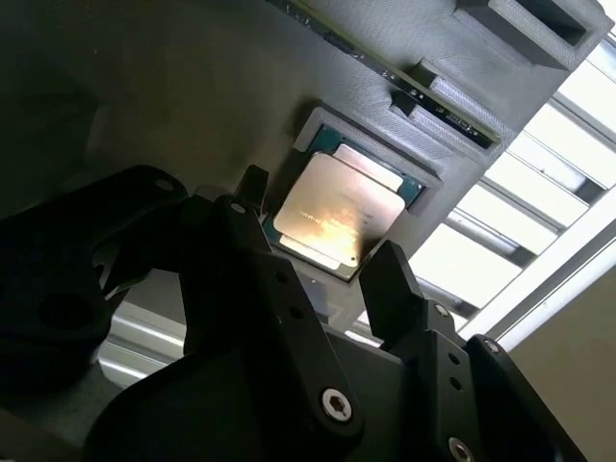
Input: Depth check: is point <259, 68> in front of point <350, 359> from the camera's point of view?
Output: No.
Input: In terms of depth, which comes first from the camera: point <239, 378> or point <514, 256>?
Output: point <239, 378>
Input: Guess how far point <105, 111> is from the lens. Give it in mm.
Output: 144
Input: I want to know how far point <62, 276> is from the camera. Give it in mm.
Output: 64
